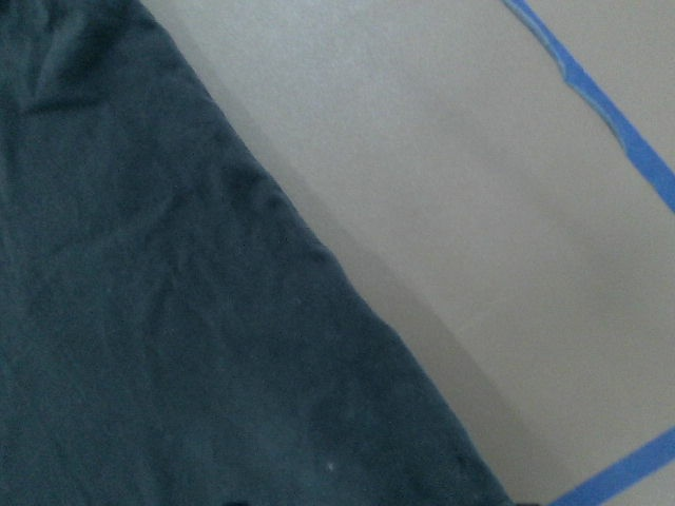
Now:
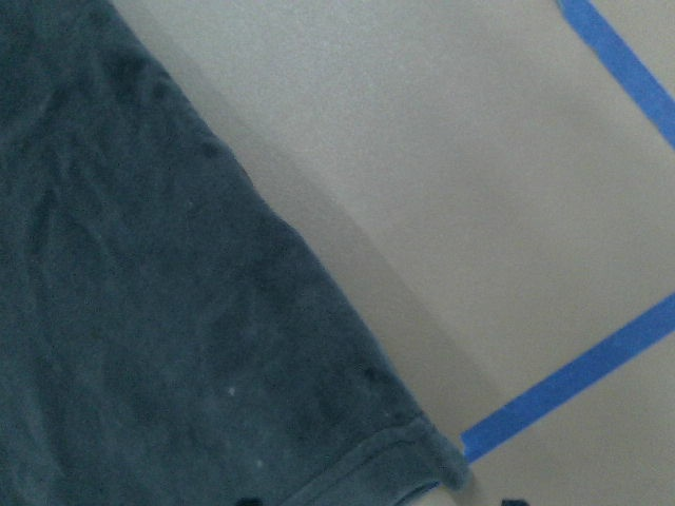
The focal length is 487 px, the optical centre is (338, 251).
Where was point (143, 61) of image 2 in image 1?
[260, 176]
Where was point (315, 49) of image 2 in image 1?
[407, 169]
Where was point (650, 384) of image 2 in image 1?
out of view
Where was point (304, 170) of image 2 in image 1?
[396, 273]
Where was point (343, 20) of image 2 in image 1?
[431, 146]
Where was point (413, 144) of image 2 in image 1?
[493, 256]
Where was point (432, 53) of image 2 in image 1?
[510, 178]
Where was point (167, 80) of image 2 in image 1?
[279, 193]
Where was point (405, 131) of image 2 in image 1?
[486, 244]
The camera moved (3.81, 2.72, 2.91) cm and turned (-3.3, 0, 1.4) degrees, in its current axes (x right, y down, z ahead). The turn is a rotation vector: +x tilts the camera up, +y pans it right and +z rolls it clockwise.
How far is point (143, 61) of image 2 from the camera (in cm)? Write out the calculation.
In image 1: (260, 176)
Lens distortion: small
Without the rotation = (260, 176) rotated by (3.3, 0, -1.4) degrees = (257, 149)
Shift in x = 257 - 143 = 114 px
Pixels from centre = 257 - 338 = -81 px
Depth = (focal length * move right - pixels from centre * move ahead) / shift = (487 * 3.81 - (-81) * 2.91) / 114 = (1855.47 - (-235.71)) / 114 = 2091.18 / 114 = 18.3 cm
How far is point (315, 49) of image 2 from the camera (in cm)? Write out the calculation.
In image 1: (407, 169)
Lens distortion: small
Without the rotation = (407, 169) rotated by (3.3, 0, -1.4) degrees = (405, 138)
Shift in x = 405 - 315 = 90 px
Pixels from centre = 405 - 338 = 67 px
Depth = (focal length * move right - pixels from centre * move ahead) / shift = (487 * 3.81 - 67 * 2.91) / 90 = (1855.47 - 194.97) / 90 = 1660.5 / 90 = 18.4 cm
